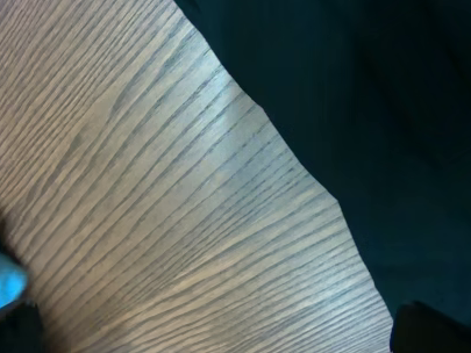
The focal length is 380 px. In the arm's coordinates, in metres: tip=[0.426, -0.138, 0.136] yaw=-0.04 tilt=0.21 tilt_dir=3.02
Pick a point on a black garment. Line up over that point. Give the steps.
Black garment: pixel (414, 74)
Going straight down, the gripper lands at: (268, 147)
Gap right in the picture: about 0.066 m
Gap up in the picture: about 0.048 m
Picture right, in the arm's axes = (cos(yaw), sin(yaw)) = (cos(-0.04), sin(-0.04)) = (0.999, -0.040)
Picture up, in the arm's axes = (-sin(yaw), cos(yaw)) = (0.040, 0.999)
Move = gap right * picture right + gap up * picture up = 0.066 * (0.999, -0.040) + 0.048 * (0.040, 0.999) = (0.068, 0.045) m
Target = tip + move = (0.426, -0.138) + (0.068, 0.045) = (0.494, -0.093) m
Distance to move = sqrt(0.068^2 + 0.045^2) = 0.082 m
Already lined up (within 0.02 m)? 0.082 >= 0.02, so no
